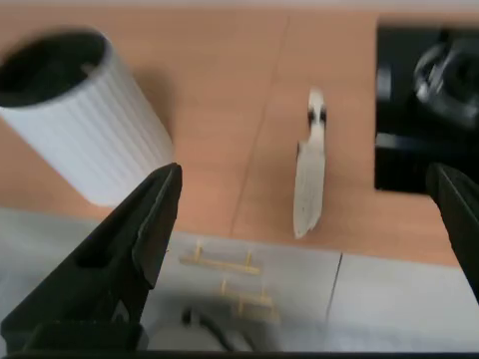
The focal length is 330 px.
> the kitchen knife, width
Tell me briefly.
My estimate is 4.0 centimetres.
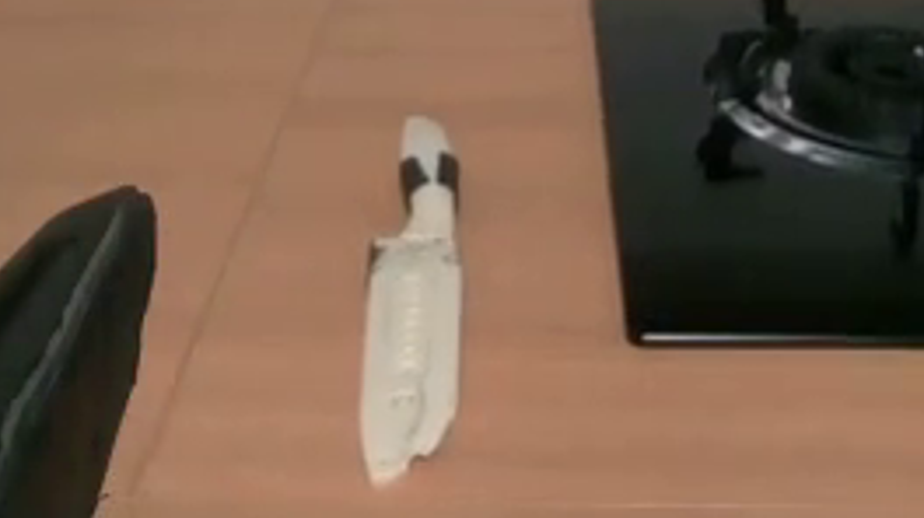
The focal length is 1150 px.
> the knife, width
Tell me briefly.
My estimate is 3.9 centimetres.
